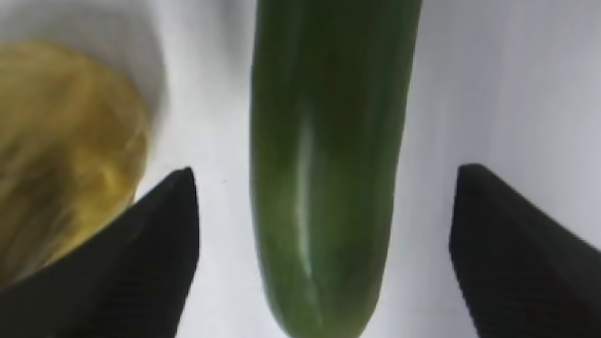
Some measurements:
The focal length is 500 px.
**Question:** How far to the left or right of where the gripper is pointing is the pear at (x=60, y=145)?
**Answer:** 6.4cm left

**Question:** Tell me how far the end effector's fingertips are from the cucumber at (x=328, y=125).
**Answer:** 2.1cm

**Question:** If we only count the gripper's forward direction, how far is the pear at (x=60, y=145) from the fingertips?
**Answer:** 1.0cm

